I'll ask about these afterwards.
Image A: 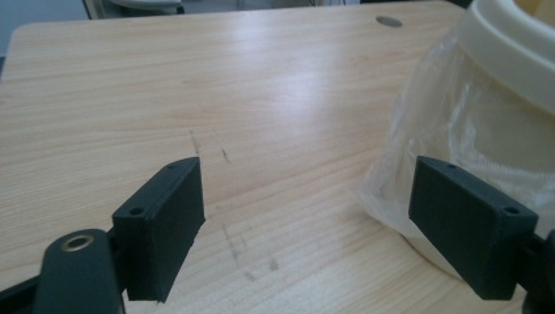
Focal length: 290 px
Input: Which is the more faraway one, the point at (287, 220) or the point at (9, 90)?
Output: point at (9, 90)
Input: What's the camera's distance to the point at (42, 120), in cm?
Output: 24.6
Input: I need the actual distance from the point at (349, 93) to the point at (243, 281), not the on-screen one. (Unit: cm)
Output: 24.2
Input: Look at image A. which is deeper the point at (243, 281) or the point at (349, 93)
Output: point at (349, 93)
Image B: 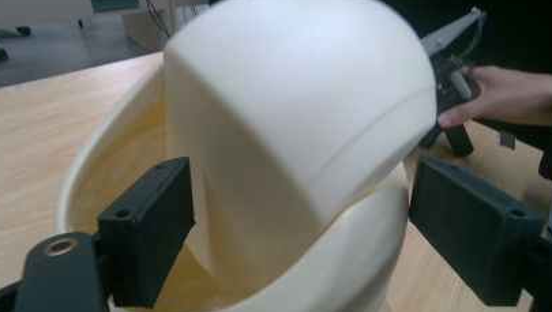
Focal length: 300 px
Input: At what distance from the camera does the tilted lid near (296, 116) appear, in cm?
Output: 8.9
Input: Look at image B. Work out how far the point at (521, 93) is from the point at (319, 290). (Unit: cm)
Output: 36.9
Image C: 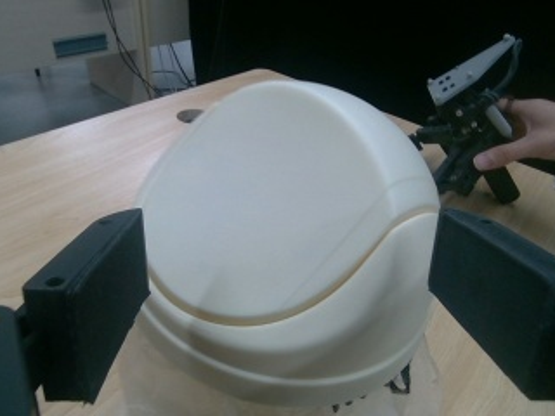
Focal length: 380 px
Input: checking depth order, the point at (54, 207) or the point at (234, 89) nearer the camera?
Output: point at (54, 207)
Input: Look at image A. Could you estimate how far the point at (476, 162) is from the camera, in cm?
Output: 13.1
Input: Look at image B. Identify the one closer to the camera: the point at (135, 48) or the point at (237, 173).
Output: point at (237, 173)
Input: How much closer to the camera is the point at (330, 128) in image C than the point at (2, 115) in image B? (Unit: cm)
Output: 20.6
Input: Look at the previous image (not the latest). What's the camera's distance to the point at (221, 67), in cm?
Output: 9.6
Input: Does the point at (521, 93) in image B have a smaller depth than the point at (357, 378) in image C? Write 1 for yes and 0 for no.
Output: 0
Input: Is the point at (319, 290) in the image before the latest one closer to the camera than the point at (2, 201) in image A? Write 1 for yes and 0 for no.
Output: 1
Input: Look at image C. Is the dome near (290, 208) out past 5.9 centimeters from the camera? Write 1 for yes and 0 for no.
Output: 1
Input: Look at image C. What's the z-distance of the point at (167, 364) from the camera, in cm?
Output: 14.1
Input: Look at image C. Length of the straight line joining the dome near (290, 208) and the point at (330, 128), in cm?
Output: 3.2
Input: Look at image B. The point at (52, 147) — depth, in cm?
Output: 31.5
